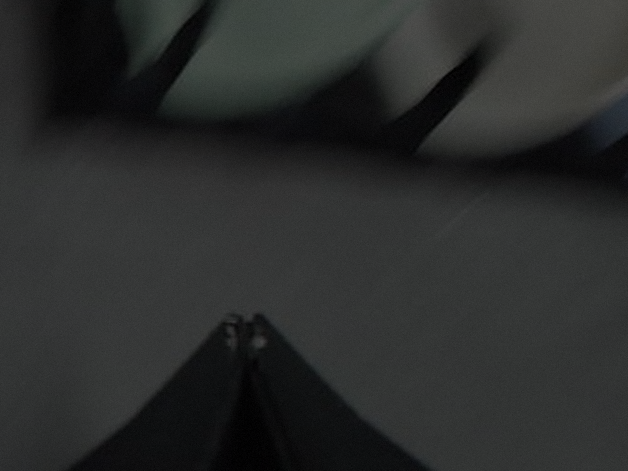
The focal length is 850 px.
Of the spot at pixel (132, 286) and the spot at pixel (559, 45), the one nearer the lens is the spot at pixel (132, 286).
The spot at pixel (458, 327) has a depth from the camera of 0.386 m.
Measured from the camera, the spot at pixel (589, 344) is 0.424 m away.
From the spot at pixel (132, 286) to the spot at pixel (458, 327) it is 0.149 m.
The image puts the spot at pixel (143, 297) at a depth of 0.321 m.
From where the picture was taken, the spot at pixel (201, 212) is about 0.369 m away.
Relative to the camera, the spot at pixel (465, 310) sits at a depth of 0.400 m.
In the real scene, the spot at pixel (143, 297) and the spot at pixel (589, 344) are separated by 0.222 m, point to point.
